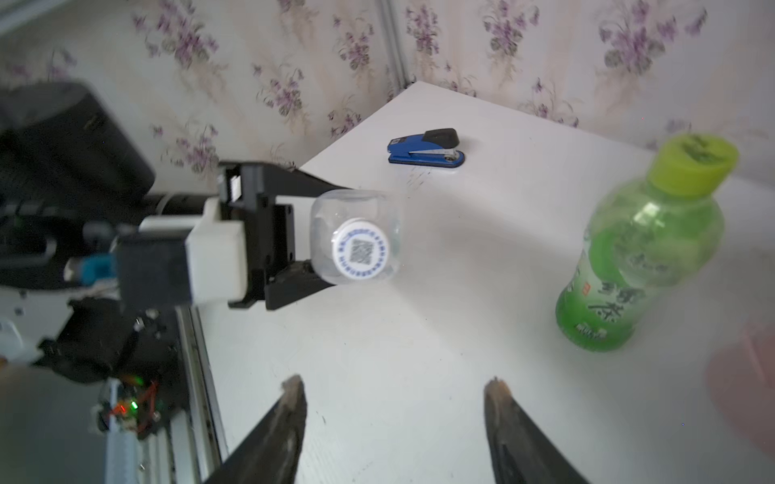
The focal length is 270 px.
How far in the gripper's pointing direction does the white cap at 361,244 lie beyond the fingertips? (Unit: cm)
6.9 cm from the fingertips.
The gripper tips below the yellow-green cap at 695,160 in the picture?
Yes.
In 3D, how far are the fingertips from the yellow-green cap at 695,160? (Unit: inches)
The gap is 7.4 in.
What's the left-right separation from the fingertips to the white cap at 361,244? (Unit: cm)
Should be 1.7 cm to the left.
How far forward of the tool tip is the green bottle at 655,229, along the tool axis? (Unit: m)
Roughly 0.090 m ahead of the tips.
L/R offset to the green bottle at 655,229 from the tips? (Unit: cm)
16.0 cm to the right or so.
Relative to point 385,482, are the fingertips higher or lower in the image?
The fingertips are higher in the image.
